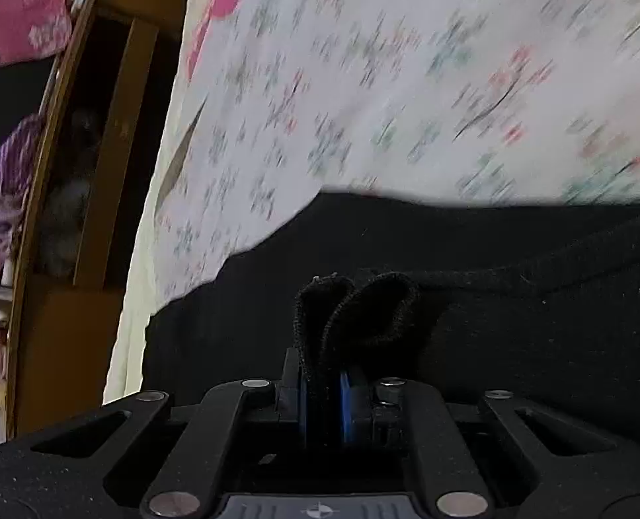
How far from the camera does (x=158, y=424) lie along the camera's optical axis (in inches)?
3.18

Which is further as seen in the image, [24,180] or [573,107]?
[24,180]

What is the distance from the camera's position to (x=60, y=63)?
1.12 meters

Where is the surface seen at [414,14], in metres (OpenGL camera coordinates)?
(0.058, 0.150, -0.269)

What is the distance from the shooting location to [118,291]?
93.1 cm

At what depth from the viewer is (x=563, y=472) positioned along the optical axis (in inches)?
2.45

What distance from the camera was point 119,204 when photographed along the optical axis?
939mm

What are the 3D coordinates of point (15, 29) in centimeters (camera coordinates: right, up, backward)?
(-86.6, 63.6, -106.9)

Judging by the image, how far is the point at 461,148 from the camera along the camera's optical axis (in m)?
0.23

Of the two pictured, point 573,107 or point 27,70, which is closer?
point 573,107

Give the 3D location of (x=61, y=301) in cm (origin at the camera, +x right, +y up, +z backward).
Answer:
(-50.7, -8.7, -86.4)

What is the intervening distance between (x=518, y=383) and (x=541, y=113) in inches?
5.11

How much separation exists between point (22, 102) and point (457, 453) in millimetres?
1373

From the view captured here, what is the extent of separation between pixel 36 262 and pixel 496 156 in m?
0.91

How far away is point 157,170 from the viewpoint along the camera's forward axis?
61.6 centimetres

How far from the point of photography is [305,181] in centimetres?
34.0

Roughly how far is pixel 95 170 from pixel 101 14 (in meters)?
0.37

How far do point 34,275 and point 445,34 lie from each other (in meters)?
0.88

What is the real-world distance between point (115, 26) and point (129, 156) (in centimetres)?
33.0

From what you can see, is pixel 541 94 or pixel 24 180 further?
pixel 24 180

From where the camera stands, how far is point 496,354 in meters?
0.13

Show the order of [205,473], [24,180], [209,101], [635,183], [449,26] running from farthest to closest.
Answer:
1. [24,180]
2. [209,101]
3. [449,26]
4. [635,183]
5. [205,473]

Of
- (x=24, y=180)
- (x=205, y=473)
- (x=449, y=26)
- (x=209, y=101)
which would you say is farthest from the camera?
(x=24, y=180)
